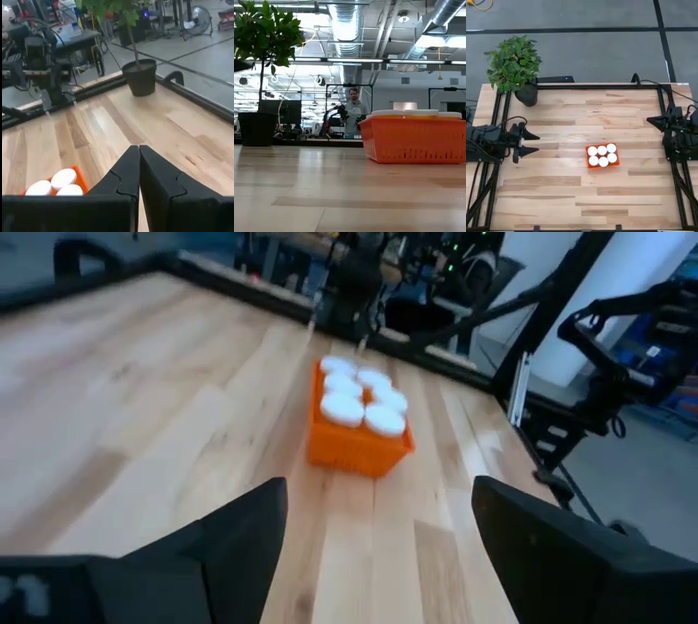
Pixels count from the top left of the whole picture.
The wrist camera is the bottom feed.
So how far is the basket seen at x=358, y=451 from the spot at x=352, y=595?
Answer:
~0.137 m
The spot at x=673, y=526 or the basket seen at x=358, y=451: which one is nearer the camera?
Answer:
the basket seen at x=358, y=451
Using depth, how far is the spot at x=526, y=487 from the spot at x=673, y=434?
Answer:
~6.553 m
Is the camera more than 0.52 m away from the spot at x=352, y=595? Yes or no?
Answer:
no
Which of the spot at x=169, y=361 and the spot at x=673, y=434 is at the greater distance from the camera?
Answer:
the spot at x=673, y=434
